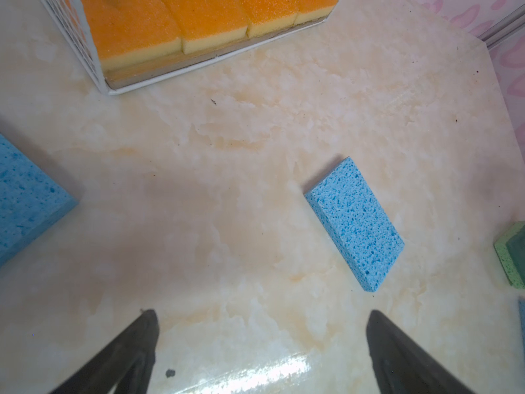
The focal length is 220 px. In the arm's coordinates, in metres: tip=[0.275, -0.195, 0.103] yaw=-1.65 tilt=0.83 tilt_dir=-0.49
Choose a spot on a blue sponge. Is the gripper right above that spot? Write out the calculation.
Blue sponge: at (342, 200)
Going straight down, the gripper lands at: (211, 296)
Offset right in the picture ≈ 0.134 m
Offset up in the picture ≈ 0.085 m
Picture right, in the arm's axes = (cos(yaw), sin(yaw)) = (cos(-1.65), sin(-1.65)) = (-0.079, -0.997)
Picture up, in the arm's axes = (-sin(yaw), cos(yaw)) = (0.997, -0.079)
Move = offset right * picture right + offset up * picture up = 0.134 * (-0.079, -0.997) + 0.085 * (0.997, -0.079) = (0.074, -0.140) m
Target = tip + move = (0.275, -0.195) + (0.074, -0.140) = (0.349, -0.335) m
Distance to move = sqrt(0.074^2 + (-0.140)^2) = 0.158 m
Lined up (within 0.02 m)? 0.158 >= 0.02, so no
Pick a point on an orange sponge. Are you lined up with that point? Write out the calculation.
Orange sponge: at (272, 15)
Going straight down, the gripper lands at: (211, 296)
Offset right in the picture ≈ 0.041 m
Offset up in the picture ≈ 0.258 m
Picture right, in the arm's axes = (cos(yaw), sin(yaw)) = (cos(-1.65), sin(-1.65)) = (-0.079, -0.997)
Picture up, in the arm's axes = (-sin(yaw), cos(yaw)) = (0.997, -0.079)
Move = offset right * picture right + offset up * picture up = 0.041 * (-0.079, -0.997) + 0.258 * (0.997, -0.079) = (0.254, -0.061) m
Target = tip + move = (0.275, -0.195) + (0.254, -0.061) = (0.529, -0.256) m
Distance to move = sqrt(0.254^2 + (-0.061)^2) = 0.261 m
Lined up (within 0.02 m)? 0.261 >= 0.02, so no
